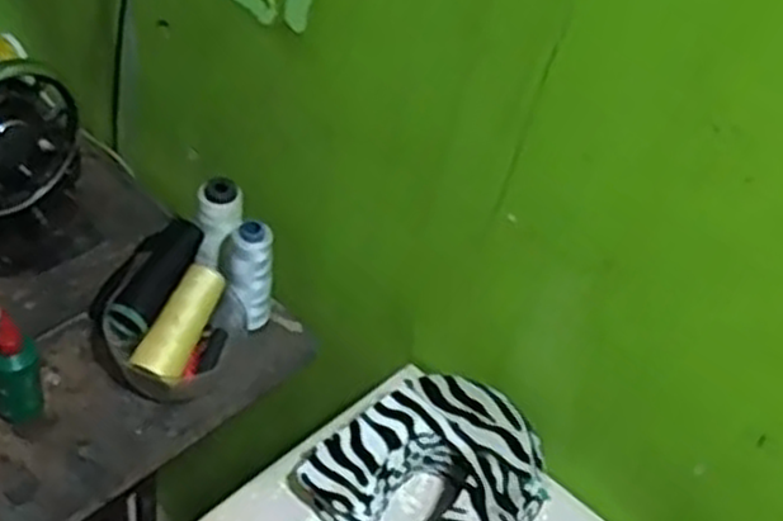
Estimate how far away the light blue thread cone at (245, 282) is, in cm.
85.4
